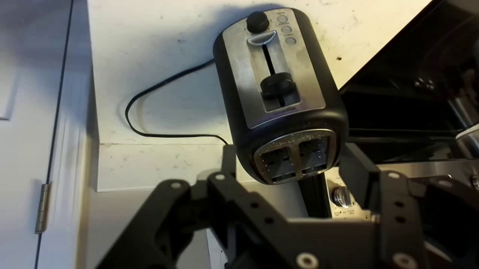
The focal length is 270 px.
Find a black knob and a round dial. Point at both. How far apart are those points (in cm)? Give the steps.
Black knob: pixel (278, 86), depth ~ 30.1 cm
Round dial: pixel (257, 22), depth ~ 33.5 cm
Gap in the image plane ~ 8.6 cm
Depth gap = 33.5 - 30.1 = 3.4 cm
Straight-line distance = sqrt(gap in the image plane**2 + depth gap**2) = sqrt(8.6**2 + 3.4**2) = 9.2 cm
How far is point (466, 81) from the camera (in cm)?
110.6
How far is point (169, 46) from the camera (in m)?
0.410
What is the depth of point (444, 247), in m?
0.110
